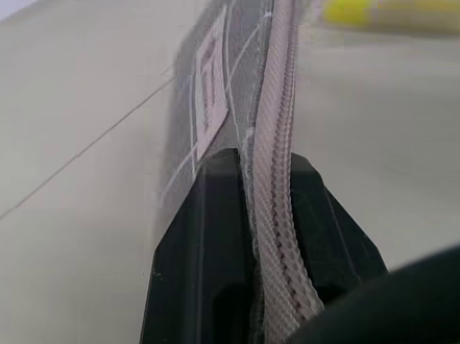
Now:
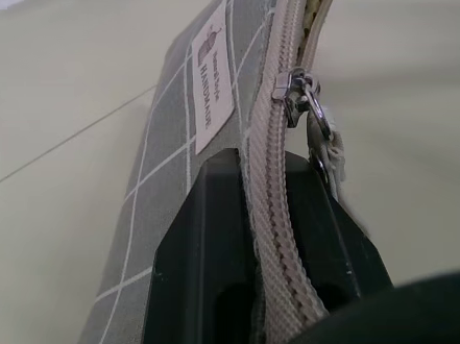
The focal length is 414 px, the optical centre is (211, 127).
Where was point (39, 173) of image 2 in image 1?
[108, 144]
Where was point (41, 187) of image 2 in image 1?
[114, 154]
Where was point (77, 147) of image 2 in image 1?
[135, 120]
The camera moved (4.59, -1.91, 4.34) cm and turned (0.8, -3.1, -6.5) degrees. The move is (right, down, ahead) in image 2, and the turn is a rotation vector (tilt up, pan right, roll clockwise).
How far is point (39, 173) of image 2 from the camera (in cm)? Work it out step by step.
In image 1: (108, 144)
Lens distortion: small
With the camera's turn undone = (108, 144) rotated by (-0.8, 3.1, 6.5) degrees = (130, 139)
Shift in x = 130 - 39 = 91 px
Pixels from centre = 130 - 211 = -81 px
Depth = (focal length * move right - pixels from centre * move ahead) / shift = (414 * 4.59 - (-81) * 4.34) / 91 = (1900.26 - (-351.54)) / 91 = 2251.8 / 91 = 24.7 cm
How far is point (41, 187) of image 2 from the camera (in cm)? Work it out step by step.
In image 1: (114, 154)
Lens distortion: small
With the camera's turn undone = (114, 154) rotated by (-0.8, 3.1, 6.5) degrees = (135, 150)
Shift in x = 135 - 41 = 94 px
Pixels from centre = 135 - 211 = -76 px
Depth = (focal length * move right - pixels from centre * move ahead) / shift = (414 * 4.59 - (-76) * 4.34) / 94 = (1900.26 - (-329.84)) / 94 = 2230.1 / 94 = 23.7 cm
